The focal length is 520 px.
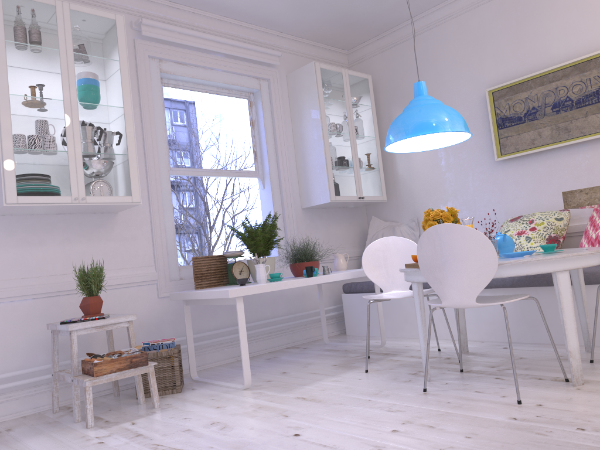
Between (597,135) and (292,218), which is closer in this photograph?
(597,135)

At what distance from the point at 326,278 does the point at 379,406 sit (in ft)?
4.16

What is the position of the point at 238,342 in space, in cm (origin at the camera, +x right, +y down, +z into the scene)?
(-51, 97, 429)

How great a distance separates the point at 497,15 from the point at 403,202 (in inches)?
73.6

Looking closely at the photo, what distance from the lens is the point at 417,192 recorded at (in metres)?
5.11

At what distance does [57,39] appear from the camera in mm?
3227

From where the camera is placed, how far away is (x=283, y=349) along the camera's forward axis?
14.7 ft

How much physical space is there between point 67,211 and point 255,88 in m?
2.14

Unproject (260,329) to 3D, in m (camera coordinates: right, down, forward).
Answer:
(-0.33, 0.88, 4.39)

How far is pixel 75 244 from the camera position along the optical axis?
353 centimetres

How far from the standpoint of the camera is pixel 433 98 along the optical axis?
335cm

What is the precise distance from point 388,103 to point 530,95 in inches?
58.6

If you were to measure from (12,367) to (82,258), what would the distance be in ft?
2.60

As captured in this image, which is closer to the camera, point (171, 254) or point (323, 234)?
point (171, 254)

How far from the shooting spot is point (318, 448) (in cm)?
205

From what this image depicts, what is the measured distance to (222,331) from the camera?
4135mm

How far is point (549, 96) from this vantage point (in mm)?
4087

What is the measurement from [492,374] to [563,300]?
0.63 metres

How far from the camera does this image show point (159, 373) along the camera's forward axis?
10.8 feet

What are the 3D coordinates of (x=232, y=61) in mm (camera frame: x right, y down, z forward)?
(-601, -1455, 4618)

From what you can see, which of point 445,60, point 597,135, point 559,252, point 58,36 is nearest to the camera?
point 559,252

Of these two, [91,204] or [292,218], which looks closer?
[91,204]

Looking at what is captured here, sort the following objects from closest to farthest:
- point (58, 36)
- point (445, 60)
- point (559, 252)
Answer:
point (559, 252) < point (58, 36) < point (445, 60)
